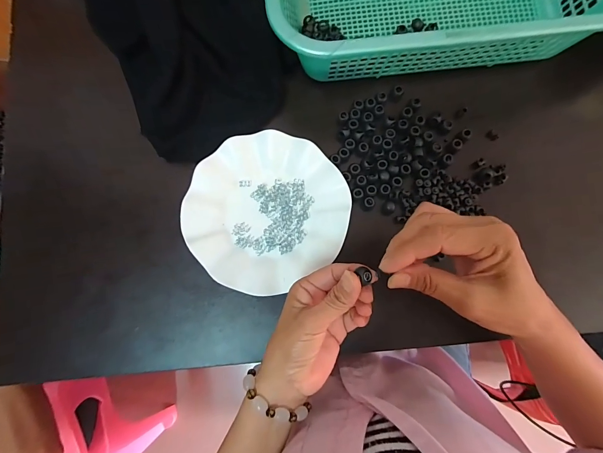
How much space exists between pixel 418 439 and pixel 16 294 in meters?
0.438

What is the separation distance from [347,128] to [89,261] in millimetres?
350

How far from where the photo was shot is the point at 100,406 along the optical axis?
0.718 meters

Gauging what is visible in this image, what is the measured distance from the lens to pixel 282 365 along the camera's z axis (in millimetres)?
247

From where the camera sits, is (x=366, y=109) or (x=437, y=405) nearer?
(x=437, y=405)

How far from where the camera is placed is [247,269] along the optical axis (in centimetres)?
35.0

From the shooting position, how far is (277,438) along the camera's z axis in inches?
10.61

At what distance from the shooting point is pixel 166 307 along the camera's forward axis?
36.1cm

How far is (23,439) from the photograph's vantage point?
43.1 centimetres

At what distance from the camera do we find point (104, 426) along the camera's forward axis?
724mm

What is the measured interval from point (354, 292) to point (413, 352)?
0.839 feet

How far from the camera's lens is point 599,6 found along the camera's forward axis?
339 mm

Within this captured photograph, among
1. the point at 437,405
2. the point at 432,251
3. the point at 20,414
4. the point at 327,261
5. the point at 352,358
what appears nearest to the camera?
the point at 432,251

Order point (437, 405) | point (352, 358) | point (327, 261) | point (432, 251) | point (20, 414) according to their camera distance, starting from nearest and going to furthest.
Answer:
point (432, 251), point (437, 405), point (327, 261), point (352, 358), point (20, 414)

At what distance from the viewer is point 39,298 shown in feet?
1.151

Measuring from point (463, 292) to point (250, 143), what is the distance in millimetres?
271

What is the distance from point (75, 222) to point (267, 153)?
0.821ft

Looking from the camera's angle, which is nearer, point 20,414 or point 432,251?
point 432,251

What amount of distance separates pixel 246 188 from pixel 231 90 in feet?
0.385

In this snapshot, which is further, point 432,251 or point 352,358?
point 352,358

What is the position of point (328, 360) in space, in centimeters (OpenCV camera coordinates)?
(2.5, 12.3, 27.9)

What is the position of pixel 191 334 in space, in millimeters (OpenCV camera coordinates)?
(-126, 124, 349)

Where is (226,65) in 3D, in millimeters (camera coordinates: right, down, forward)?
(-85, -184, 348)
